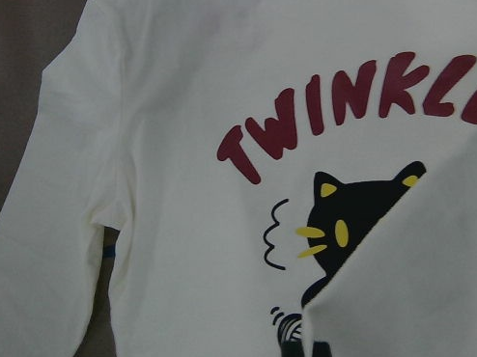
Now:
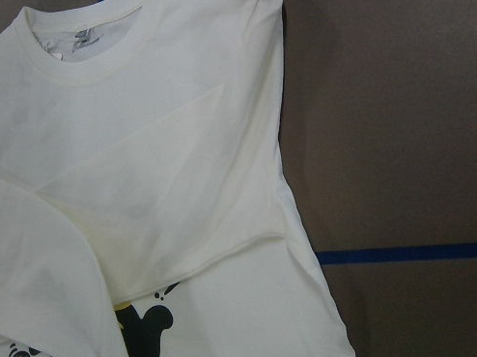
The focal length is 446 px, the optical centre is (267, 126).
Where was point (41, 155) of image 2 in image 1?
[254, 67]
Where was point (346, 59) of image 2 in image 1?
out of view
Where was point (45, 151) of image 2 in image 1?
[260, 60]
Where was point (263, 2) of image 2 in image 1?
out of view
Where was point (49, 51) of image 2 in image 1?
out of view
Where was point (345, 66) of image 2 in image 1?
out of view
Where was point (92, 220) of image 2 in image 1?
[359, 129]
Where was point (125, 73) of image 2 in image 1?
out of view
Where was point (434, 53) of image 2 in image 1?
out of view
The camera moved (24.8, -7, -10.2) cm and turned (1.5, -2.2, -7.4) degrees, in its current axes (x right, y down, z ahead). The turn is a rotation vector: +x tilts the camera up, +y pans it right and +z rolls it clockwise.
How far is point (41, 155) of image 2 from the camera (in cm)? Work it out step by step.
Match in image 1: (254, 67)
Lens distortion: small
With the camera's turn undone = (254, 67) rotated by (-1.5, 2.2, 7.4) degrees = (278, 79)
Shift in x = 278 - 41 = 237 px
Pixels from centre = 278 - 267 = 11 px
Depth = (focal length * move right - pixels from centre * move ahead) / shift = (446 * 24.8 - 11 * (-10.2)) / 237 = (11060.8 - (-112.2)) / 237 = 11173 / 237 = 47.1 cm
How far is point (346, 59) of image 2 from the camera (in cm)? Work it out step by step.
Match in image 1: out of view, so can't triangulate
Depth by eye ≈ 36.8 cm
